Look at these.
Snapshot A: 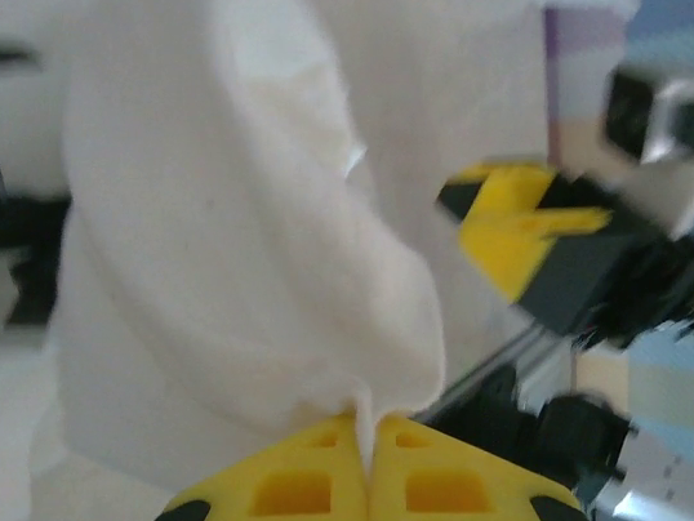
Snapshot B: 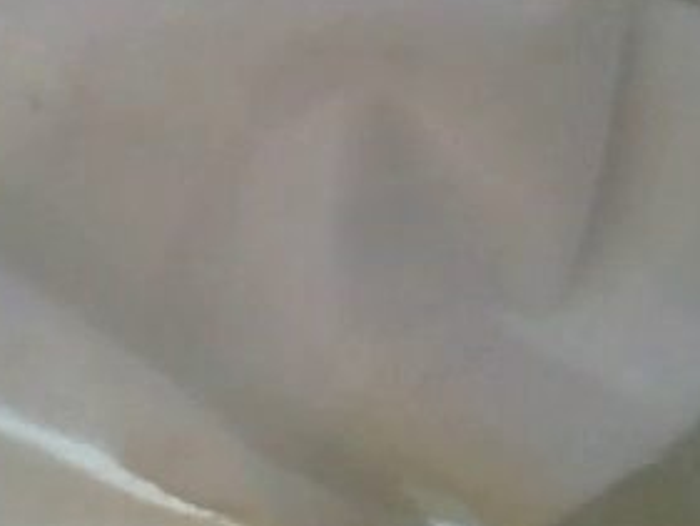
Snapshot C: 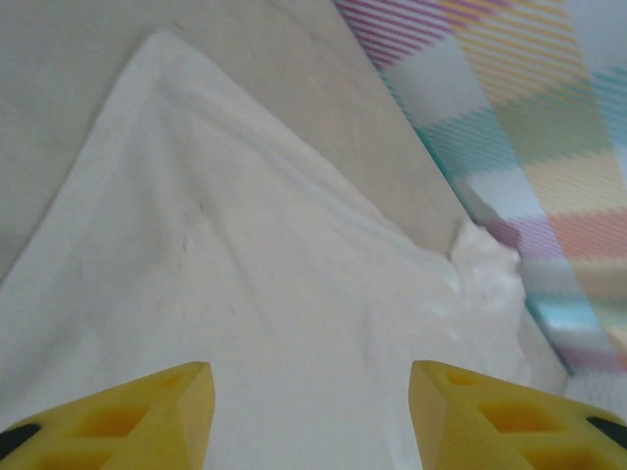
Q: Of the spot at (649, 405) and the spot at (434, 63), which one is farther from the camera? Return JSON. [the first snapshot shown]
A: {"result": "spot at (649, 405)"}
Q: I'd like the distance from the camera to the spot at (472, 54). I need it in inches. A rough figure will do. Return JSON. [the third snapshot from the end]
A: {"result_in": 19}
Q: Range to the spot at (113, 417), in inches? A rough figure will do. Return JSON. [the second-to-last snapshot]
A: {"result_in": 4}
